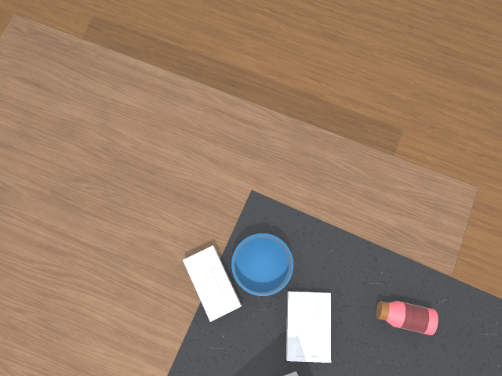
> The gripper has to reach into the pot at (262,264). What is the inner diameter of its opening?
9.8 centimetres
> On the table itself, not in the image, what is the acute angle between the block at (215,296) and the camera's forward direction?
28 degrees
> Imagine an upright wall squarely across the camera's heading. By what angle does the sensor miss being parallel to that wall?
78 degrees
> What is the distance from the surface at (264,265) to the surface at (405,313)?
25.0 centimetres
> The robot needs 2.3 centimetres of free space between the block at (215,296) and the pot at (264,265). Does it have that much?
nope
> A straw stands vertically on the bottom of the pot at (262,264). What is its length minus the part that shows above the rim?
4.5 centimetres
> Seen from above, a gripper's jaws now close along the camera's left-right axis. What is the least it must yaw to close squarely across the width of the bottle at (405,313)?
79 degrees
